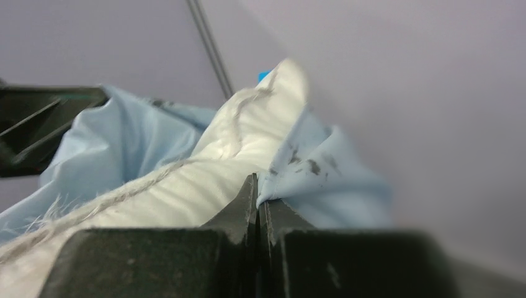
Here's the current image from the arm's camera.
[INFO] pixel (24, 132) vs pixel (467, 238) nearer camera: pixel (24, 132)
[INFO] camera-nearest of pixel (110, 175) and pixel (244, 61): pixel (110, 175)
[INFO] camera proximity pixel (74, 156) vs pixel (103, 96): pixel (74, 156)
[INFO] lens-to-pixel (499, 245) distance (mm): 600
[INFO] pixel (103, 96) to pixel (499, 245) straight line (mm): 810
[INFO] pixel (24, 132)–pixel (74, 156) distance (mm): 59
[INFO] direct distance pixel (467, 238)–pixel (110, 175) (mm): 784
